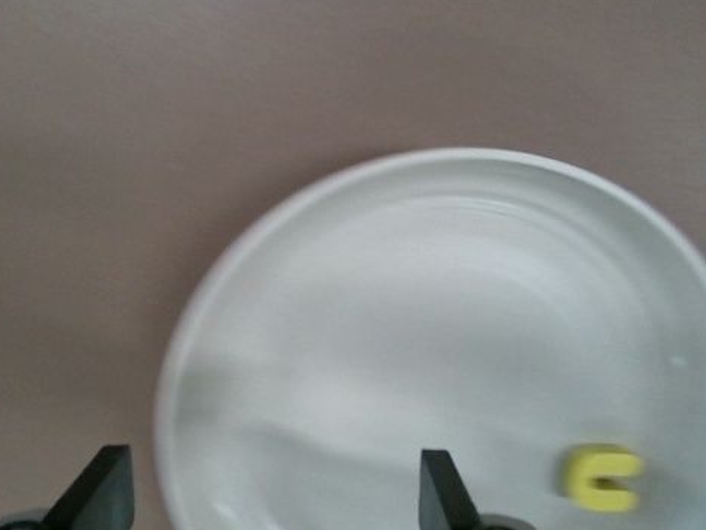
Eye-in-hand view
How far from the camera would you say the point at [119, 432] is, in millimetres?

about 221 mm

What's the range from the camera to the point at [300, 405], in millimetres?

about 216 mm

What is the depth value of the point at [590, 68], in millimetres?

about 202 mm

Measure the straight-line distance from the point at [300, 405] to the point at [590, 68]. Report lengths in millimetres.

about 157 mm

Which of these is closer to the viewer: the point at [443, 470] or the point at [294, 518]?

the point at [443, 470]

